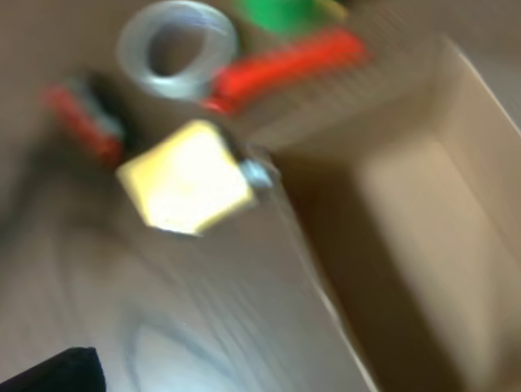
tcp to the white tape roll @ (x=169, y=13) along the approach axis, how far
About 0.392 meters
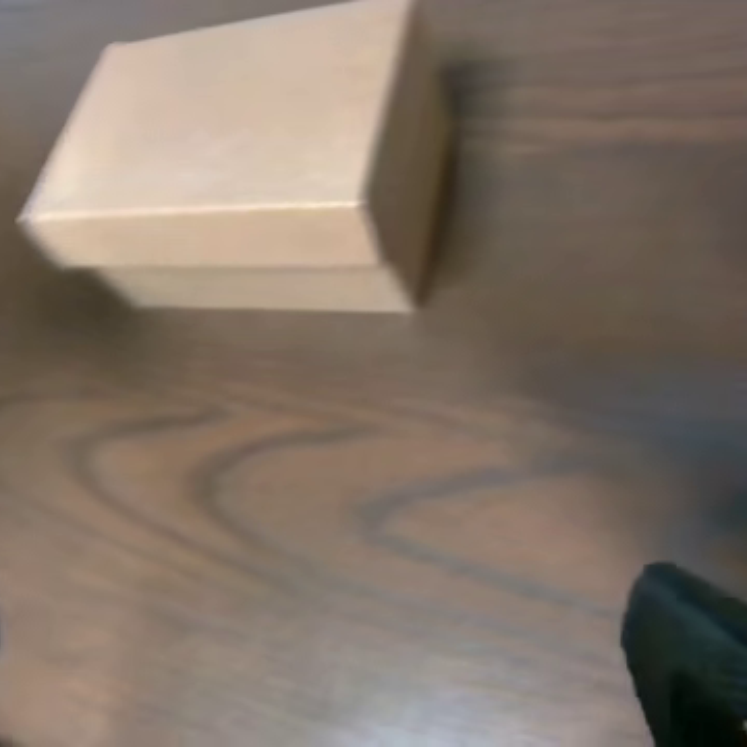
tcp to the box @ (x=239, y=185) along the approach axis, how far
About 0.246 meters
